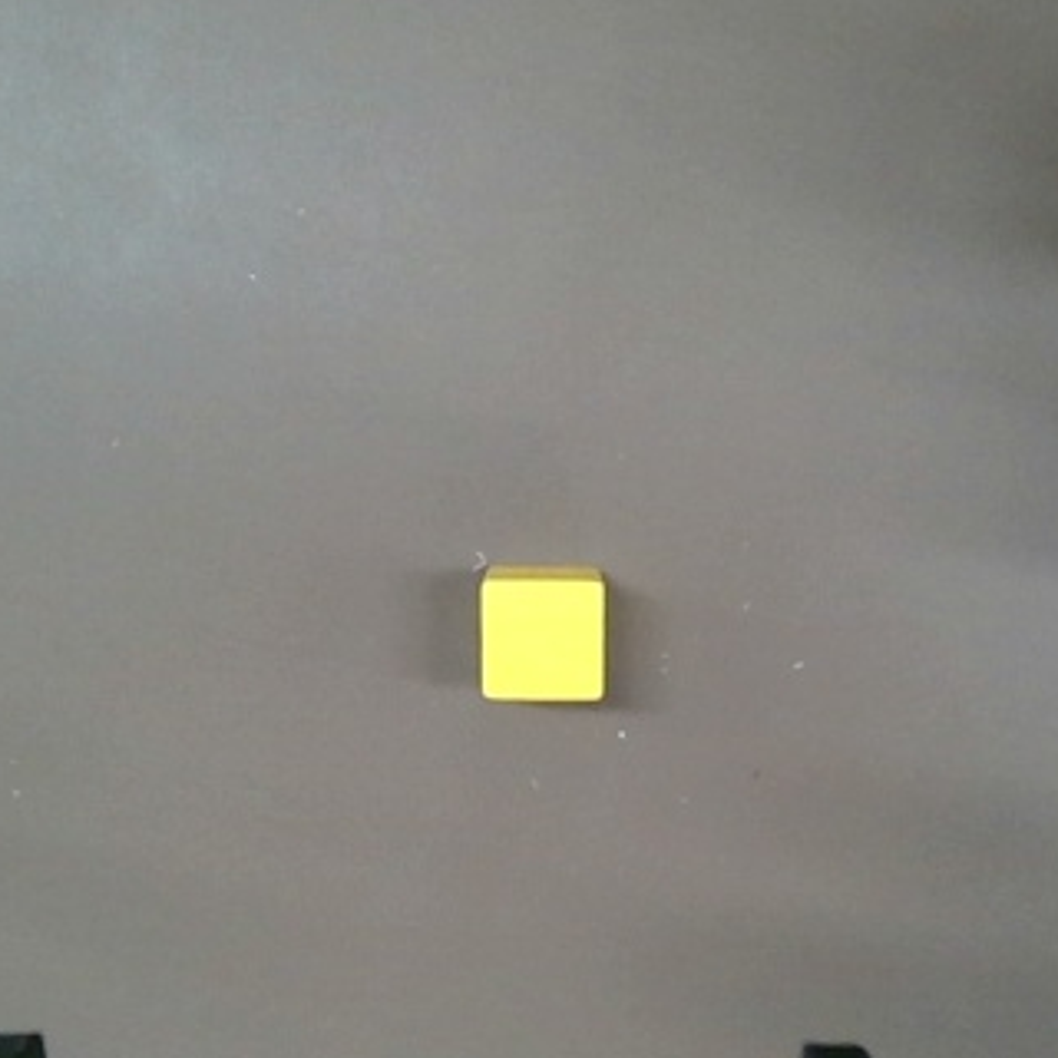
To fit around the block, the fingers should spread 5.1 cm.
